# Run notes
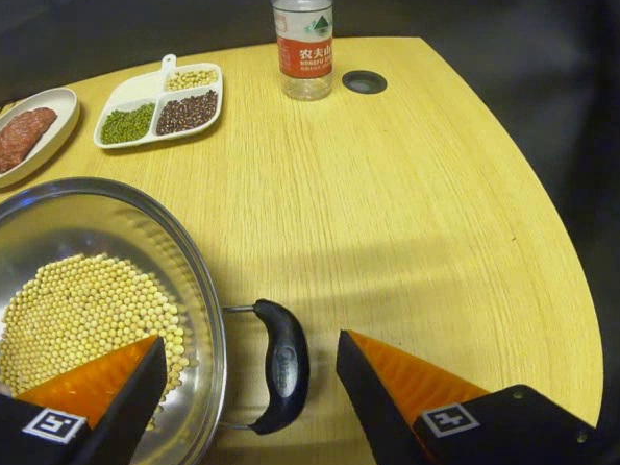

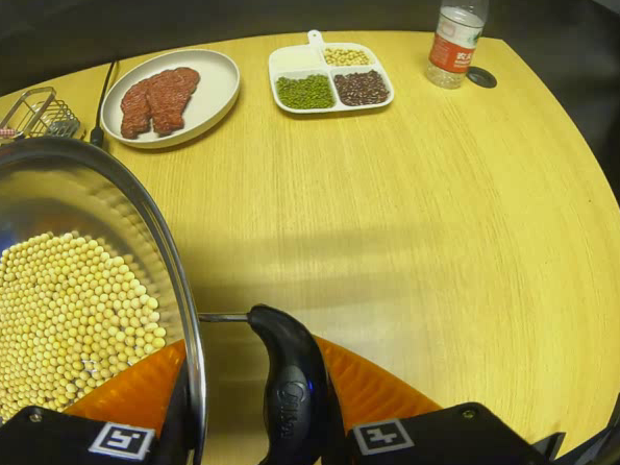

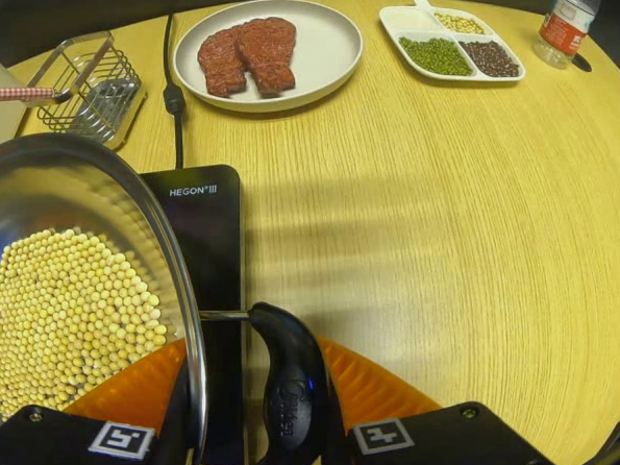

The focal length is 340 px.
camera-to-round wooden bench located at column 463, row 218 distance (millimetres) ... 259
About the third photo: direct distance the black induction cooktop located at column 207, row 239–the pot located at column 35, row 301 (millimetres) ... 132
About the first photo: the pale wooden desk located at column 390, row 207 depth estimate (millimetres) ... 274
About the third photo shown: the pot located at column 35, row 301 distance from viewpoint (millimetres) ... 164
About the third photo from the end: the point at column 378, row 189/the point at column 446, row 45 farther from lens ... point at column 446, row 45
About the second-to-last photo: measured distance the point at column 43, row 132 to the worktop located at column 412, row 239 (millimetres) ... 515
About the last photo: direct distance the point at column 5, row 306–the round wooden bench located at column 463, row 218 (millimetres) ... 362
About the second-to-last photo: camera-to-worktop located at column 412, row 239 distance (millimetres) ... 327
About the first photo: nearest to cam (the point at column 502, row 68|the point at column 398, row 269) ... point at column 398, row 269
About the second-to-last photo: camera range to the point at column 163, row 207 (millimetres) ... 347
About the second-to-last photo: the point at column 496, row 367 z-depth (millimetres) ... 265
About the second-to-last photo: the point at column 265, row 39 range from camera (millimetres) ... 480
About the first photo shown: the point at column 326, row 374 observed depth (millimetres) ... 205
